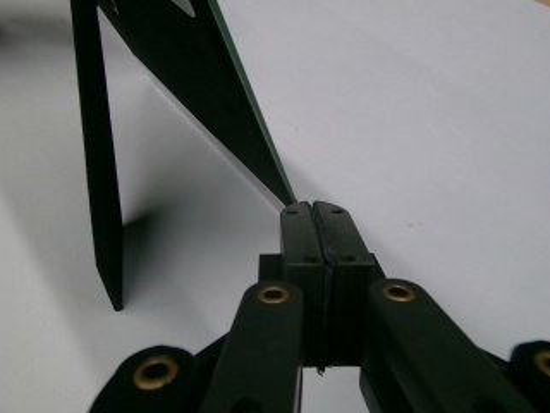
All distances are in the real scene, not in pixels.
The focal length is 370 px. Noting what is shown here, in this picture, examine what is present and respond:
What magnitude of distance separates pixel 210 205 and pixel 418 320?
0.500 ft

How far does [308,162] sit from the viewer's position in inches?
8.61

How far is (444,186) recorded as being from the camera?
20.9 cm

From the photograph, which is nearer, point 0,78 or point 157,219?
point 157,219

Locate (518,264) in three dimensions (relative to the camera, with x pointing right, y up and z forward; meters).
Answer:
(0.121, -0.029, 0.183)

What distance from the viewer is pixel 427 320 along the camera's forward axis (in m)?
0.06

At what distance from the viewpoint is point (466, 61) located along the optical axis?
0.886 feet

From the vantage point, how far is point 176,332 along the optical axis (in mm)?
166

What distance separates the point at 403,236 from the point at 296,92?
0.398 feet

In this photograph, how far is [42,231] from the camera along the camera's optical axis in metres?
0.19

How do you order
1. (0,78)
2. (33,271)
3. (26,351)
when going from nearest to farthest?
(26,351) < (33,271) < (0,78)

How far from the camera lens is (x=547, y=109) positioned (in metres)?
0.24

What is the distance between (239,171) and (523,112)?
0.19 m

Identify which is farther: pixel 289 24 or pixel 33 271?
pixel 289 24

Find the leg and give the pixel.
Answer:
[100,172]

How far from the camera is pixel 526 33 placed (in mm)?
289

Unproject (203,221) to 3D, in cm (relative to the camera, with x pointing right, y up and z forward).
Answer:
(-3.8, -0.8, 19.7)

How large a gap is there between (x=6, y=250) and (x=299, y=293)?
0.18 m
